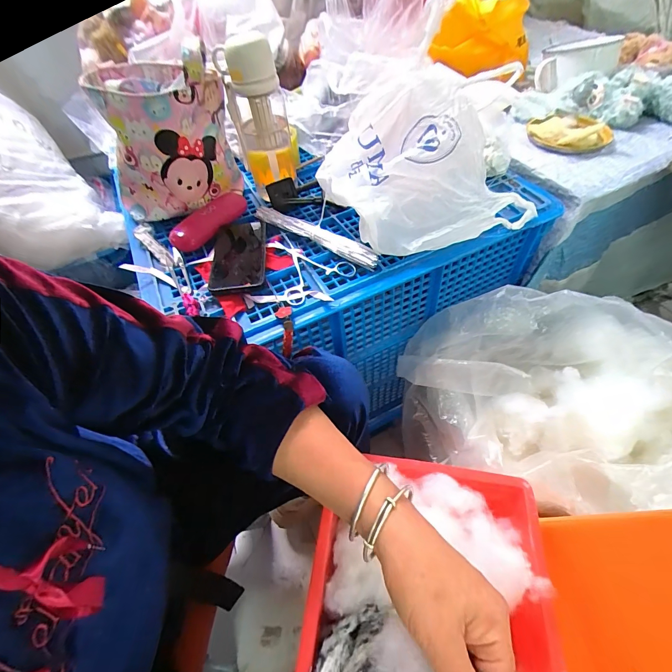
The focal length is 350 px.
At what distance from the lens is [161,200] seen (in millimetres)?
570

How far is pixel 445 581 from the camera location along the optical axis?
22.6 cm

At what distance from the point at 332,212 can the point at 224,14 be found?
500mm

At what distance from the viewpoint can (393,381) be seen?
2.451 ft

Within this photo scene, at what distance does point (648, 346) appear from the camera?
516 millimetres

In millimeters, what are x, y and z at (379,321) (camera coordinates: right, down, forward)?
(71, -23, 562)

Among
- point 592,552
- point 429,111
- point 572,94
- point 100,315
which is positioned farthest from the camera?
point 572,94

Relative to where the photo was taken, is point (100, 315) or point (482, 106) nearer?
point (100, 315)

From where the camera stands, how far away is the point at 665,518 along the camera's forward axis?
0.991 feet

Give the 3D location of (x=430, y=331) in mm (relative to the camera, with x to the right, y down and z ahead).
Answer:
(156, -7, 569)

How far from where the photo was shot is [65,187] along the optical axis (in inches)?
30.21

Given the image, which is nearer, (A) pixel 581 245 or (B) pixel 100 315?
(B) pixel 100 315

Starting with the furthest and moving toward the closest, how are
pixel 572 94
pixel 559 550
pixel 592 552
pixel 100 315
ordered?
pixel 572 94, pixel 559 550, pixel 592 552, pixel 100 315

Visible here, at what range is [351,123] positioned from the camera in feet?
1.767

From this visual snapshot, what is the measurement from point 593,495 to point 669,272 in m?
0.850

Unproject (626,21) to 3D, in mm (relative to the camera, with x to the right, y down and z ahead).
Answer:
(929, -1003, 1103)

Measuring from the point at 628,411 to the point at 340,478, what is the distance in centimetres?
44.2

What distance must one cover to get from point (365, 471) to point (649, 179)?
702 mm

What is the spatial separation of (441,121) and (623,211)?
1.364 feet

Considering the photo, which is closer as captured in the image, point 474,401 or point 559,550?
point 559,550

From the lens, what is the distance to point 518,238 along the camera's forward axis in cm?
57.3

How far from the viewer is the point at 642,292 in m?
0.989

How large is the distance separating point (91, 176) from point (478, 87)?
983 millimetres
